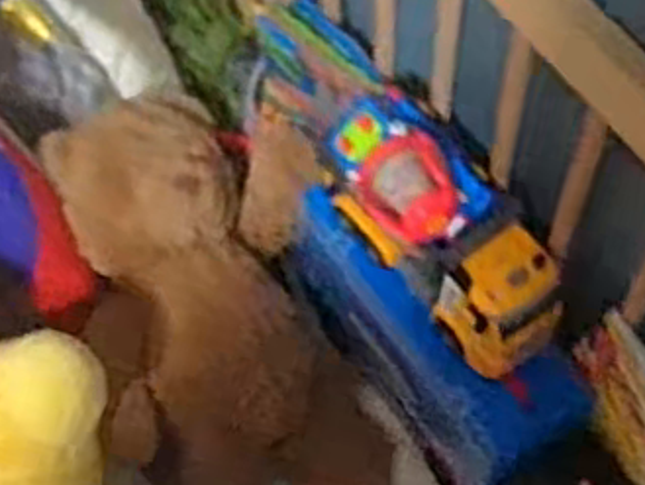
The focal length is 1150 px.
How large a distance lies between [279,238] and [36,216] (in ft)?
0.669

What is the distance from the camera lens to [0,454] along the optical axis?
75.4cm

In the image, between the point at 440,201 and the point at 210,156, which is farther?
the point at 210,156

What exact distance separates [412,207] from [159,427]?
29.0cm

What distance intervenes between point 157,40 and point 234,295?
0.281 m

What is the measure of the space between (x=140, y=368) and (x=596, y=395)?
13.40 inches

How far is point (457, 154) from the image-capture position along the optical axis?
76.5cm

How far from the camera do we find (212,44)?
1024 mm

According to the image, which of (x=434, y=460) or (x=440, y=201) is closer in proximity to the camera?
(x=440, y=201)

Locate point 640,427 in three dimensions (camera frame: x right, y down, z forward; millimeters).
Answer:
(216, 125, 759)

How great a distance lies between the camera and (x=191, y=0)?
1104 millimetres

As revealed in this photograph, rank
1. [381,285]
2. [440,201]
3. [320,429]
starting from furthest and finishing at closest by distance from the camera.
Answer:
[320,429]
[381,285]
[440,201]

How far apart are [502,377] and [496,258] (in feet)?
0.313

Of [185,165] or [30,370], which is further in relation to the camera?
[185,165]

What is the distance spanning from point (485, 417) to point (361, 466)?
0.179m

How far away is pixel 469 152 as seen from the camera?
775 millimetres

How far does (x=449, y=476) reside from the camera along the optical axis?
898 mm

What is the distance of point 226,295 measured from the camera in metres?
0.897

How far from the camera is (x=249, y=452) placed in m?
0.916

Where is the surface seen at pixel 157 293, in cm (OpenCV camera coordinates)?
(-12.1, 3.9, 87.1)

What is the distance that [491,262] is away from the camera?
2.425 feet

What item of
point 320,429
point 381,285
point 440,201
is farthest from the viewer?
point 320,429

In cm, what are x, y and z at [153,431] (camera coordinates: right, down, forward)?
(-12.7, 14.4, 88.7)
